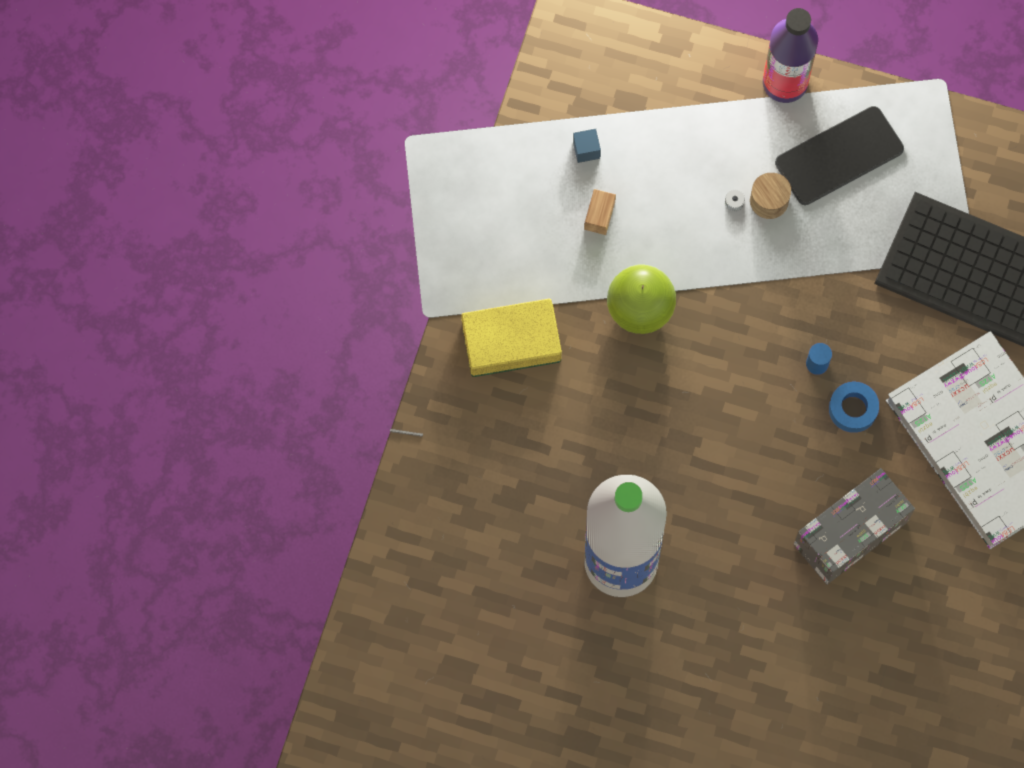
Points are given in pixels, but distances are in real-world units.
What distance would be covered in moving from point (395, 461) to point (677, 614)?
0.387 meters

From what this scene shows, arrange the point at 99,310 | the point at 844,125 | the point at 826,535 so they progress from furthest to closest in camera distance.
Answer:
the point at 99,310 > the point at 844,125 > the point at 826,535

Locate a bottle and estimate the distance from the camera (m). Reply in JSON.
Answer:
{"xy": [624, 535], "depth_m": 2.799}

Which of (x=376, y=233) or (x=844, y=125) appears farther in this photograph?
(x=376, y=233)

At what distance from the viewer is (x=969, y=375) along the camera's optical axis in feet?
10.129

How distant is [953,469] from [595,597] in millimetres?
455

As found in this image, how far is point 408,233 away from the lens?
13.260 ft

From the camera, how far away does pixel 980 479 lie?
304.9 centimetres

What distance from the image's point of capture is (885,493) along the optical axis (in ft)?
9.849

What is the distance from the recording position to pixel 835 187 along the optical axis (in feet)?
10.429

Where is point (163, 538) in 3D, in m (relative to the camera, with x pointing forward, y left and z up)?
(3.901, 0.532, -0.236)

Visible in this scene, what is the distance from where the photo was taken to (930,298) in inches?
123.14

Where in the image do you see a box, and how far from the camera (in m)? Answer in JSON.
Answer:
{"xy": [853, 526], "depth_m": 2.991}

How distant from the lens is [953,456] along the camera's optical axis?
3.058 metres

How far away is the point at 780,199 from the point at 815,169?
0.074 meters

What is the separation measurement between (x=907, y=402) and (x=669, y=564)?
0.348 meters

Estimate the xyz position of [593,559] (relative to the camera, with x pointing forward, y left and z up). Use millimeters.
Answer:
(2930, -93, -201)

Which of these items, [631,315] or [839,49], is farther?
[839,49]

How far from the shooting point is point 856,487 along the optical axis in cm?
300.5
